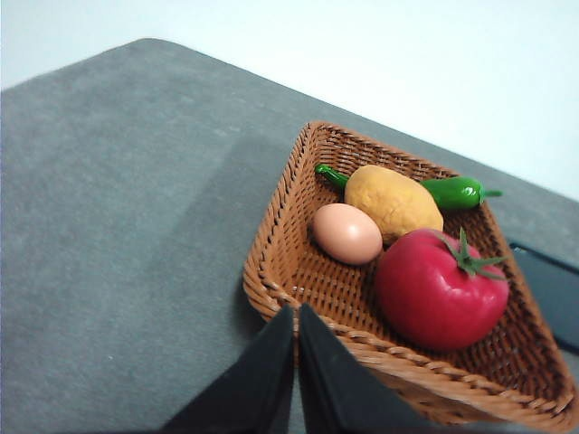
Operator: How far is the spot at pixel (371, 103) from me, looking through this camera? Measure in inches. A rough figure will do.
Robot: It's 28 in away.
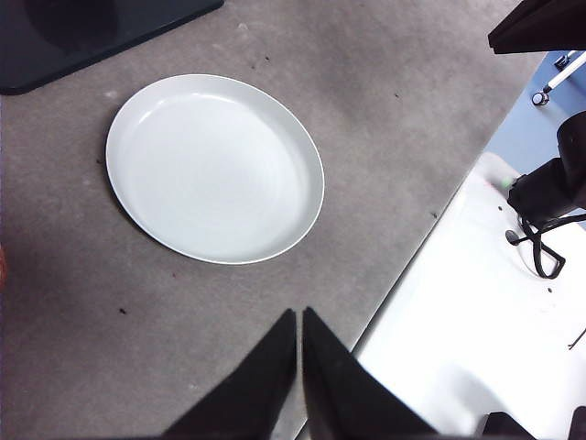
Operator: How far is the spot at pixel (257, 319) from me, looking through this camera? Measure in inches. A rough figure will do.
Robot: It's 13 in away.
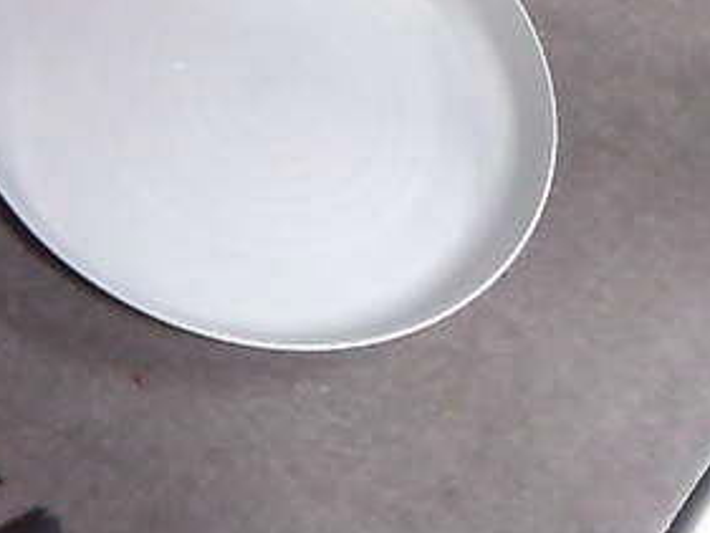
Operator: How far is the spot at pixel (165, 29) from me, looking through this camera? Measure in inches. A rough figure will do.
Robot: It's 15 in away.
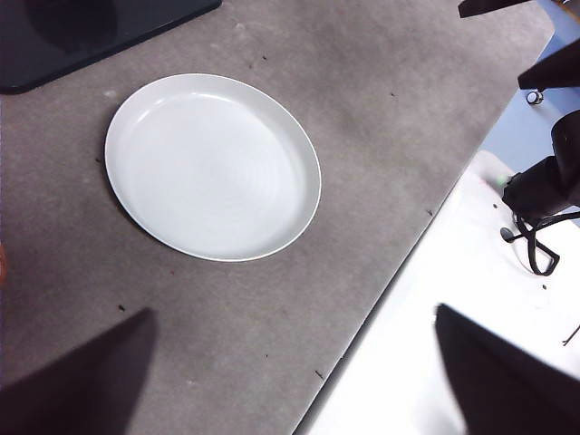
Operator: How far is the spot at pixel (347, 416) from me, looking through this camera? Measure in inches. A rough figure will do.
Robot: It's 13 in away.
